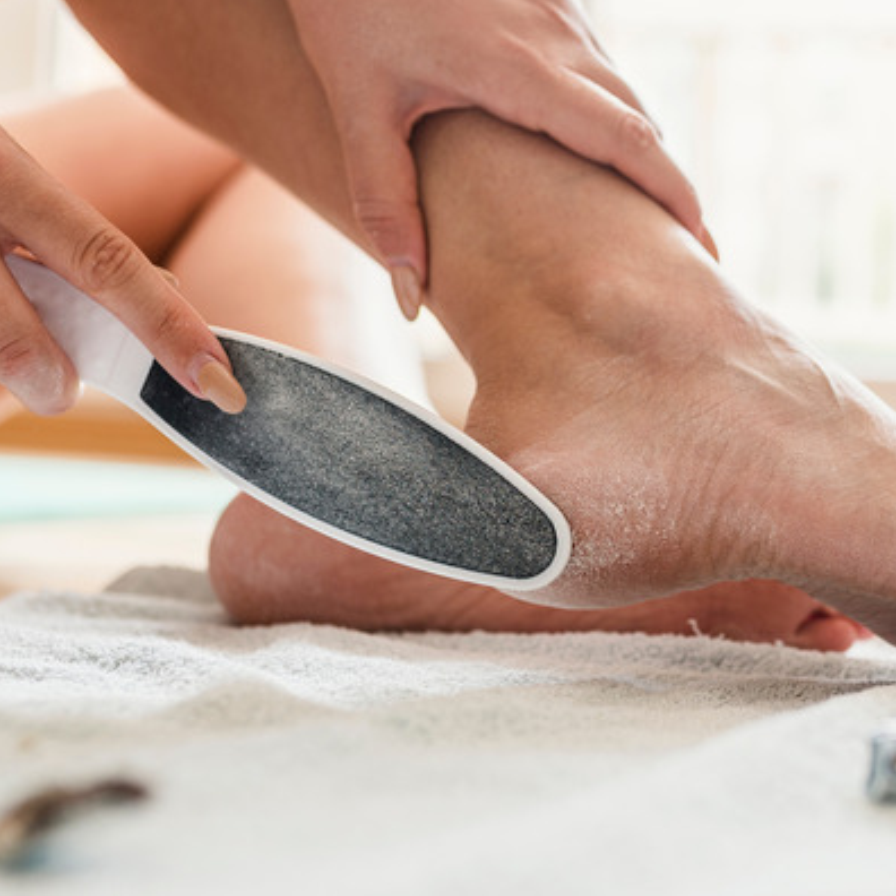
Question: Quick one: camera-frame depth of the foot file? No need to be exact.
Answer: 25 in

